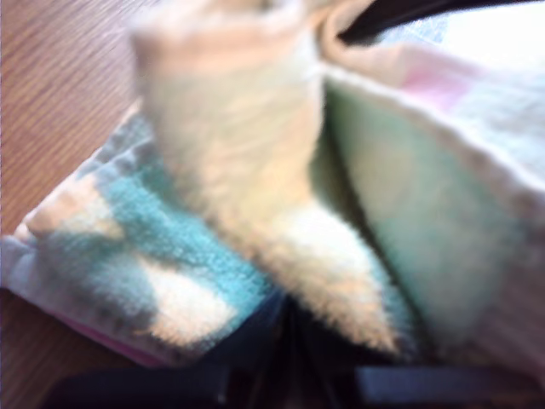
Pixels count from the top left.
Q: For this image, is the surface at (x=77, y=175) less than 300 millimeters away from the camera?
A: yep
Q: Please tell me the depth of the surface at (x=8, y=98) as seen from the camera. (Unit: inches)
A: Roughly 5.2 inches from the viewpoint.
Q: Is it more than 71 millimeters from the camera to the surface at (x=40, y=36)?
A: yep
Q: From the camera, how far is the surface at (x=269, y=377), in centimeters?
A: It's roughly 8.9 centimeters from the lens.
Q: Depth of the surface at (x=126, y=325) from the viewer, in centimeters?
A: Looks like 10.5 centimeters.
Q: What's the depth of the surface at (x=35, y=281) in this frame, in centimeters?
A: Estimated at 10.7 centimeters.
